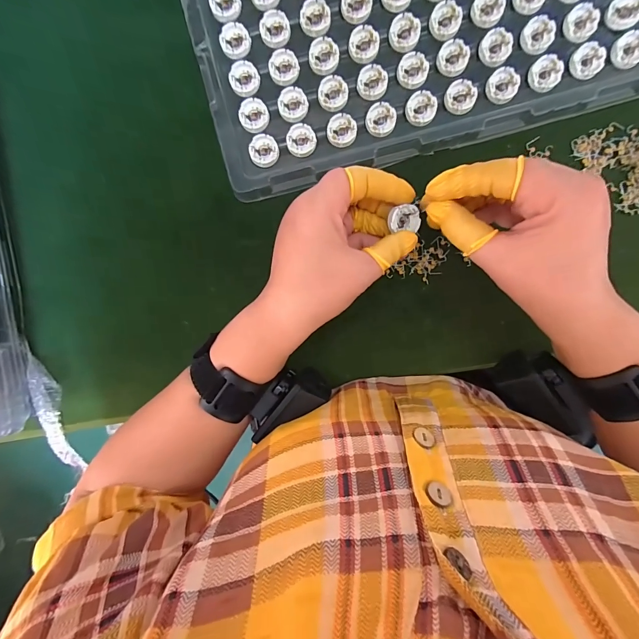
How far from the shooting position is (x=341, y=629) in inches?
5.05

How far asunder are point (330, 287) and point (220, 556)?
15.2 cm

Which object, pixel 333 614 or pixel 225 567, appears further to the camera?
pixel 225 567

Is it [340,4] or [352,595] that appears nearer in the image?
[352,595]

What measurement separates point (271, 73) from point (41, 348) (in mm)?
303

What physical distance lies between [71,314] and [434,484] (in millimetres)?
311

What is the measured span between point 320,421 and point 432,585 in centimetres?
9.9

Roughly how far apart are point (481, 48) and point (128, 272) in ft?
1.104

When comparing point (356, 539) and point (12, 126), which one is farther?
point (12, 126)

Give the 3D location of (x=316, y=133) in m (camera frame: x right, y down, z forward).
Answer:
(-0.002, -0.147, 0.261)

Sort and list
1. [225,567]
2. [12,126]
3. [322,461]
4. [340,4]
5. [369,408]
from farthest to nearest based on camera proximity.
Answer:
[12,126] > [340,4] > [369,408] > [322,461] > [225,567]

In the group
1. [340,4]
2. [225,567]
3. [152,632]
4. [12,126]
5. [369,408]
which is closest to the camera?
[152,632]

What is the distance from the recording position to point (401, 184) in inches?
8.57

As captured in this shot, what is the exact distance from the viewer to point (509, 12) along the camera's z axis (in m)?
0.249

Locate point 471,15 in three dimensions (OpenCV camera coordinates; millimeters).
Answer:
(115, -230, 251)

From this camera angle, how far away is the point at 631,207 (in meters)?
0.267

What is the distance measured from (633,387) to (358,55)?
0.957ft

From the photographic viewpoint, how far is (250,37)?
0.257 m

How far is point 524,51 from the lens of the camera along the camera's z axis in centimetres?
25.1

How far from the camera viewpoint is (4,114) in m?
0.282

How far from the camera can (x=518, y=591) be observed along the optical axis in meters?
0.135

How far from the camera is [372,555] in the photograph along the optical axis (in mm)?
149

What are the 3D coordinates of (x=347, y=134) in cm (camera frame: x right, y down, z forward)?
(2.2, -14.4, 25.9)
